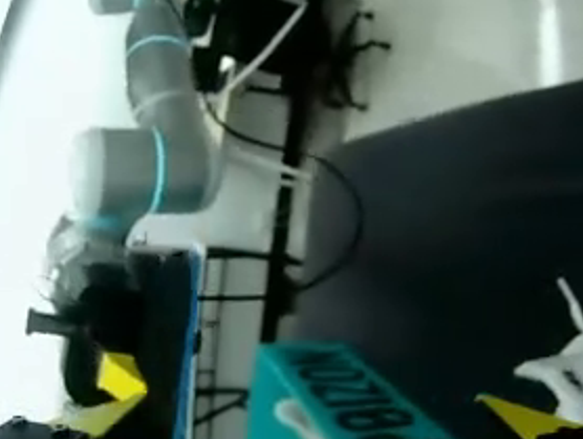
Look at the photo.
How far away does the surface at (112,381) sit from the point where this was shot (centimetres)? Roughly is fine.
about 25 centimetres
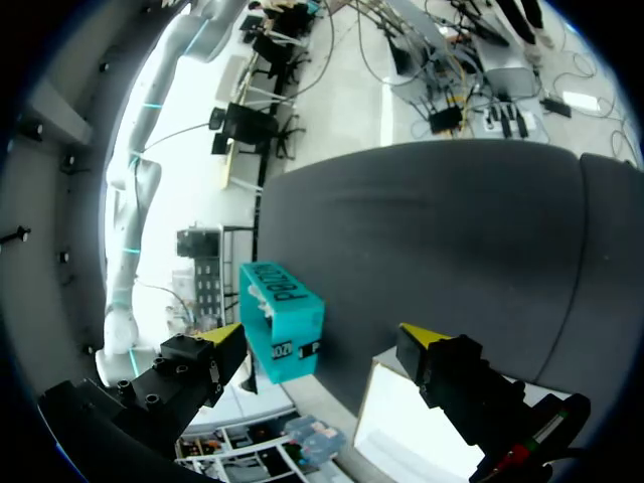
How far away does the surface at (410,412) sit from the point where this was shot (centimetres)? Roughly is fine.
about 24 centimetres
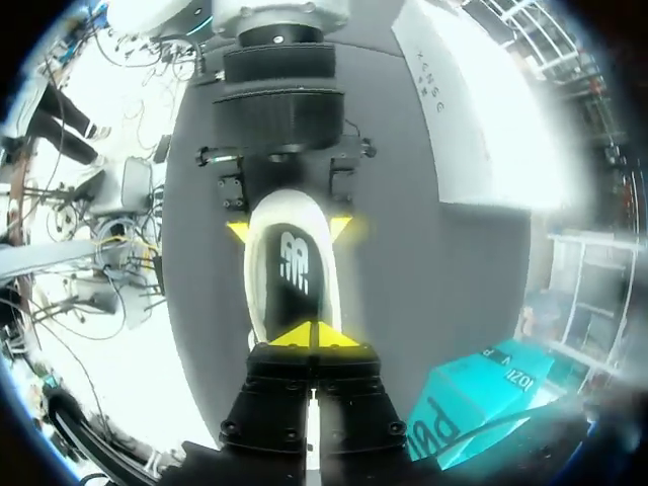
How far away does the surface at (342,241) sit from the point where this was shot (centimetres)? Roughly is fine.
about 25 centimetres
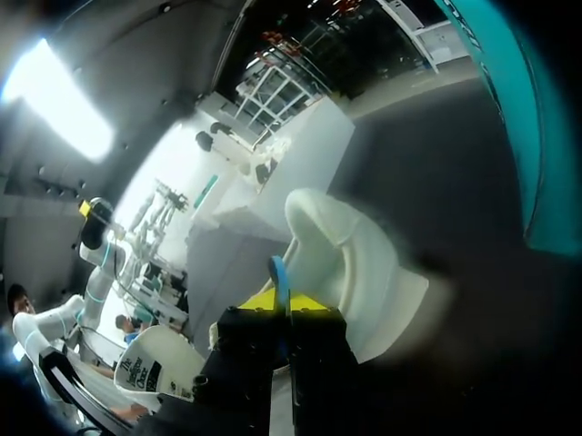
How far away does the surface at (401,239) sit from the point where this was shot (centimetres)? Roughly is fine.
about 16 centimetres
